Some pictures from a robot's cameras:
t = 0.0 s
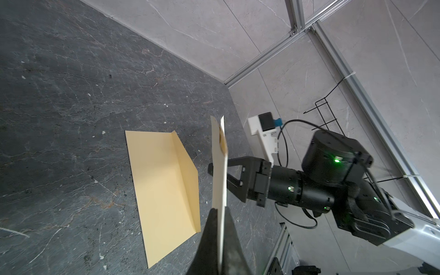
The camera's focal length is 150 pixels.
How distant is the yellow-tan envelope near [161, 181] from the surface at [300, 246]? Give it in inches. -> 28.2 inches
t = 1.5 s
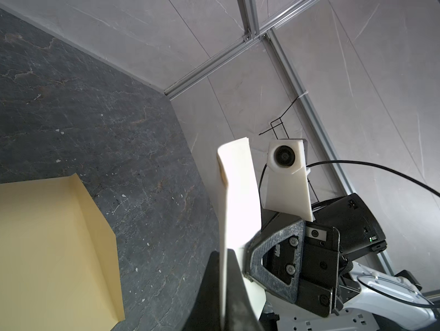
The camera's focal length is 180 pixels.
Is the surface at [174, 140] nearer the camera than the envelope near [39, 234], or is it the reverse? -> the envelope near [39, 234]
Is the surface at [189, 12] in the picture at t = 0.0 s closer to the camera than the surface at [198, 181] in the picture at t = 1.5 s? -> yes
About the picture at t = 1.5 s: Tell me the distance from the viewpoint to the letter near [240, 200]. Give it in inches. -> 4.9 inches
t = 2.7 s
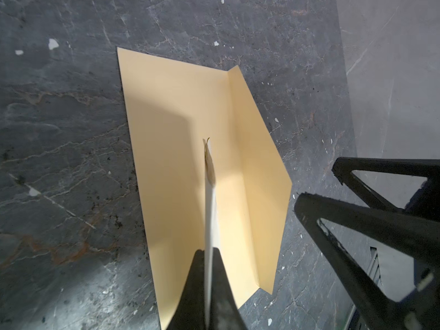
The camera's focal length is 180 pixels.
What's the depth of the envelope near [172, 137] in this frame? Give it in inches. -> 5.7 inches
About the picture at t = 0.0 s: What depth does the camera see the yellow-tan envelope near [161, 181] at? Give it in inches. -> 12.4 inches
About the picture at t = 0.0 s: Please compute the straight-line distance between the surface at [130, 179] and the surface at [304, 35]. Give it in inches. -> 33.7 inches
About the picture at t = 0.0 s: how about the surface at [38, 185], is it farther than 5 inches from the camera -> yes
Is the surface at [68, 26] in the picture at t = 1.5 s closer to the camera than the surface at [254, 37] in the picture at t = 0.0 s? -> yes
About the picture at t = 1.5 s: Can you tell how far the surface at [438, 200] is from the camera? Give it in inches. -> 22.7 inches
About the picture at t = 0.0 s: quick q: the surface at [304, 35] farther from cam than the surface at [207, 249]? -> yes
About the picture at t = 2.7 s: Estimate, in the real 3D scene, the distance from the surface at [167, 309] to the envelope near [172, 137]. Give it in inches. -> 4.7 inches
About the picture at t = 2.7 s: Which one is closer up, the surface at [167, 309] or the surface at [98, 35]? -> the surface at [98, 35]
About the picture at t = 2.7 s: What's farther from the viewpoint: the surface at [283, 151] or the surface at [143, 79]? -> the surface at [283, 151]
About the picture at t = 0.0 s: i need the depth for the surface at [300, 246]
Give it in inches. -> 26.9 inches
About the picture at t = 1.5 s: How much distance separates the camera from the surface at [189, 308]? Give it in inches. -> 16.6 inches
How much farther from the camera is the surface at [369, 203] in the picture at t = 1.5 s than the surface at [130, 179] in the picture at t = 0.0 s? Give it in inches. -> 14.3 inches
